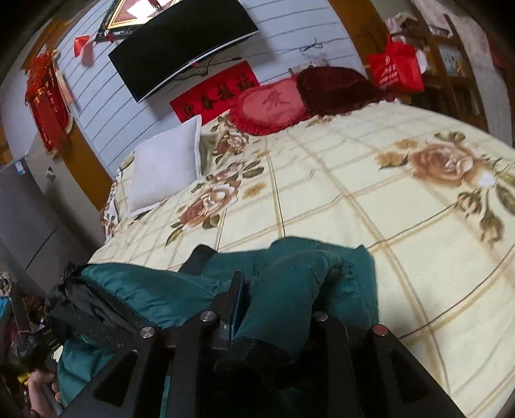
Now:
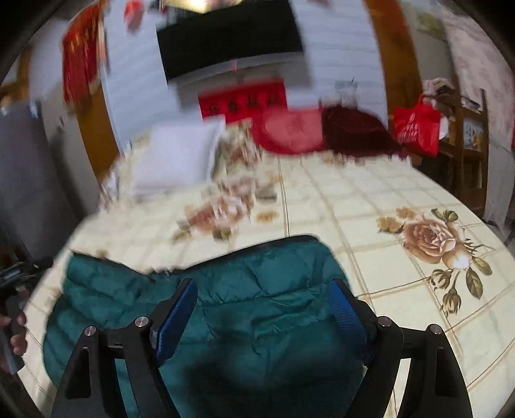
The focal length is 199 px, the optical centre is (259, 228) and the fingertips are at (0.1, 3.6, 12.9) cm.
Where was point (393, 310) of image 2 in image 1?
[422, 255]
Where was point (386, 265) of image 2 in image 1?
[398, 201]
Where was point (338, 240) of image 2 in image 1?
[334, 190]
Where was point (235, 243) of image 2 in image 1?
[224, 225]
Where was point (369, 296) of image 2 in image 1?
[386, 244]
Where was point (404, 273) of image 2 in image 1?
[423, 205]
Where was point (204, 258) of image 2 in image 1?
[193, 249]
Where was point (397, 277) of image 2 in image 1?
[416, 213]
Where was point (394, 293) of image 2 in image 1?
[418, 231]
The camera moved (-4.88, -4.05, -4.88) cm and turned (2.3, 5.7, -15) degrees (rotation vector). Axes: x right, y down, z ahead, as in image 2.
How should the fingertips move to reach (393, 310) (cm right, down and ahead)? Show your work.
Match in image 1: (422, 255)
Lens distortion: too large to triangulate
Depth ≈ 20.0 cm
Right of the camera ≈ 17.6 cm
Down from the camera ≈ 10.8 cm
From the fingertips = (right, down, depth) − fingertips = (17.6, 10.8, 20.0) − (0.1, 3.6, 12.9) = (17.5, 7.2, 7.1) cm
Between the fingers? no
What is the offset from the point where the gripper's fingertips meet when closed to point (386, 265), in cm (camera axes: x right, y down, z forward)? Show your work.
Match in image 1: (398, 201)
Lens distortion: too large to triangulate
Depth ≈ 26.4 cm
Right of the camera ≈ 20.1 cm
Down from the camera ≈ 5.8 cm
From the fingertips = (right, down, depth) − fingertips = (20.1, 5.8, 26.4) − (0.1, 3.6, 12.9) = (20.0, 2.2, 13.5) cm
Between the fingers? no
